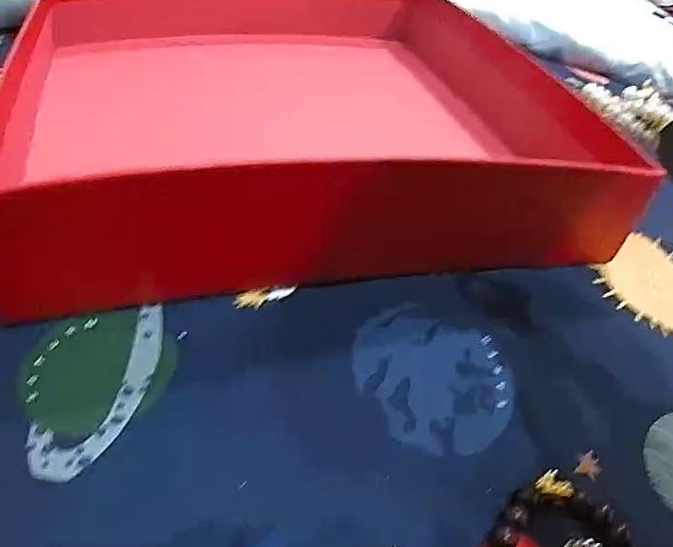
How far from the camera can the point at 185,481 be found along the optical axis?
133 mm

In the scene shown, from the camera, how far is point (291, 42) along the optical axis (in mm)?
350

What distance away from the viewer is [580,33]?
17.86 inches

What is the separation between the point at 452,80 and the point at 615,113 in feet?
0.689

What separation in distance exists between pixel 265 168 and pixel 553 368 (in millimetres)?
114

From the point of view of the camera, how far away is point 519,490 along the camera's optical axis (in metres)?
0.146

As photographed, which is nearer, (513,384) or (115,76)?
(513,384)

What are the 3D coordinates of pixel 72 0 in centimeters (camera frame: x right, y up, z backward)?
(-15.5, 17.0, -29.6)

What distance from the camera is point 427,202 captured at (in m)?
0.179

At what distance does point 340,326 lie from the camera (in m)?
0.180

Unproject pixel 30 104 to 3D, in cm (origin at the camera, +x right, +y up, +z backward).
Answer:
(-13.5, 8.2, -22.9)

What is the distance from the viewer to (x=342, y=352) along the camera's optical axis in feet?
0.565

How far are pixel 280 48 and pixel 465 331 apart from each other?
0.234 m

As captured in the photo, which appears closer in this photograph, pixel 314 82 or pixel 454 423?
pixel 454 423

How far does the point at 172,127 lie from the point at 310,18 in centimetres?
15.7

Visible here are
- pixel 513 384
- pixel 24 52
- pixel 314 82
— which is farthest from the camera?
pixel 314 82

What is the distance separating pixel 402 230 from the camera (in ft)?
0.609

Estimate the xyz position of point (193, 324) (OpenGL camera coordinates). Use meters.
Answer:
(-0.043, -0.015, -0.171)

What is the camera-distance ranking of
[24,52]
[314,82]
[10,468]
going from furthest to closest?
[314,82], [24,52], [10,468]

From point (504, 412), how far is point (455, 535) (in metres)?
0.046

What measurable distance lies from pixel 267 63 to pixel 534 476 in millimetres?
265

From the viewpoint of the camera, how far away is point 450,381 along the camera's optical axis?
0.171m

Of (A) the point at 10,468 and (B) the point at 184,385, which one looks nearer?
(A) the point at 10,468
